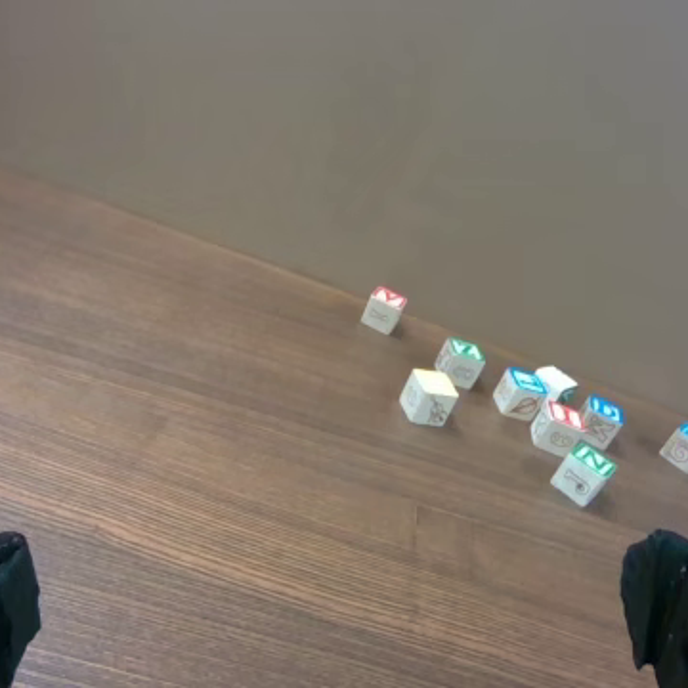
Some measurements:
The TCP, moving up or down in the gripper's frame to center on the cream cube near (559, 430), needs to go 20.2 centimeters down.
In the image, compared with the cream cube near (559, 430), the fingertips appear lower.
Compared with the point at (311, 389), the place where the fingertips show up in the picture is lower.
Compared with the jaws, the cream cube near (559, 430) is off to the right.
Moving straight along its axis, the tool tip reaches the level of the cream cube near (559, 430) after 33.8 centimeters.
